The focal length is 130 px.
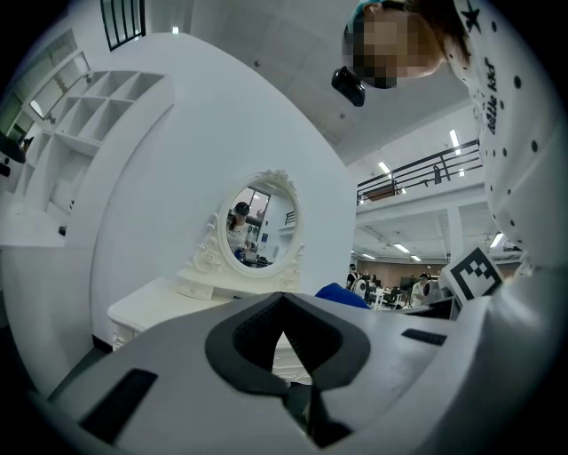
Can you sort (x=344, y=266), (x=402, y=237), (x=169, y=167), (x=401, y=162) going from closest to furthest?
(x=169, y=167) < (x=344, y=266) < (x=401, y=162) < (x=402, y=237)

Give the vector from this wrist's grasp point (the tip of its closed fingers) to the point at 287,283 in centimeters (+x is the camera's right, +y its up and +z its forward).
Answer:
(1.7, -30.4, 71.1)

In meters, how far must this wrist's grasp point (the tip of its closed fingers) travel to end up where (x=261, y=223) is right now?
0.754

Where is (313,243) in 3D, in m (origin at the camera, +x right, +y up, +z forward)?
(0.223, -0.110, 0.964)

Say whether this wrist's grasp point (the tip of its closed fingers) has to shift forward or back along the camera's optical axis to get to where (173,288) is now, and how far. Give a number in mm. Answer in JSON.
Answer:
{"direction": "forward", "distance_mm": 375}

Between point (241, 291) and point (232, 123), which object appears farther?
point (232, 123)

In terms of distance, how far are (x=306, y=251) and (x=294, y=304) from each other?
2.800 feet

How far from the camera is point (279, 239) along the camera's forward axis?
88.4cm

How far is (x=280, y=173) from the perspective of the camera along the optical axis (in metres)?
0.851

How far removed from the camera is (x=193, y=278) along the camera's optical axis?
1.682ft

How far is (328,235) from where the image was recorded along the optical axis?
105.2 cm

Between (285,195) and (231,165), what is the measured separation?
407 mm

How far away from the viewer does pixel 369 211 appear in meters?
3.180

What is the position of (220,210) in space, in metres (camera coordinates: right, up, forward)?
(-0.343, 0.098, 0.694)

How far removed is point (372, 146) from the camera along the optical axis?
3435 millimetres

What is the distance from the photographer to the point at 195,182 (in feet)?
2.189

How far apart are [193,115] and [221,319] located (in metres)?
1.199

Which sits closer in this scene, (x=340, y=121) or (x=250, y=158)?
(x=250, y=158)

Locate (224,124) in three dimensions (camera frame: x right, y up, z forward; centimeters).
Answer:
(-40.9, 72.5, 76.5)

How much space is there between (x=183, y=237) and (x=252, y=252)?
1.309 ft

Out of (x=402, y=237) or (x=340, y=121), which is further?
(x=402, y=237)

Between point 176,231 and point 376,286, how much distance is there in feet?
24.924

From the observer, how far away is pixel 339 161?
1268 millimetres

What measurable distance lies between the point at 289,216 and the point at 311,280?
19.15 inches

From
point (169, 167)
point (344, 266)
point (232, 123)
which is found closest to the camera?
point (169, 167)

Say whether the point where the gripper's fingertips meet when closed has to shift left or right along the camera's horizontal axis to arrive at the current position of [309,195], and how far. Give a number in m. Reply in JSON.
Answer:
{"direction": "right", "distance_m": 0.190}

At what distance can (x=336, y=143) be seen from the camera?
14.501ft
